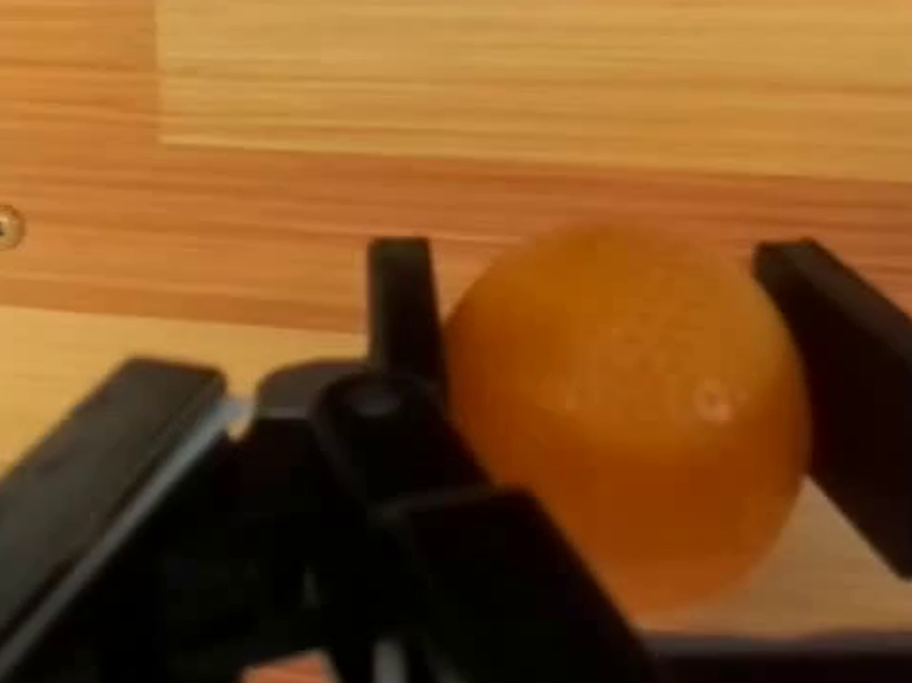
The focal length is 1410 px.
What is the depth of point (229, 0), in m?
0.230
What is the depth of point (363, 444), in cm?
11.8
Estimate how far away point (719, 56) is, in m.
0.213
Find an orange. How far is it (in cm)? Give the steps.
Location: (624, 359)
Endpoints: (501, 257), (778, 531)
Apparent size = sqrt((778 - 501)**2 + (531 - 257)**2) = 390 px
Real size ~ 4.3 cm
Distance = focal length * real size / apparent size = 1410 * 4.3 / 390 = 15.5 cm
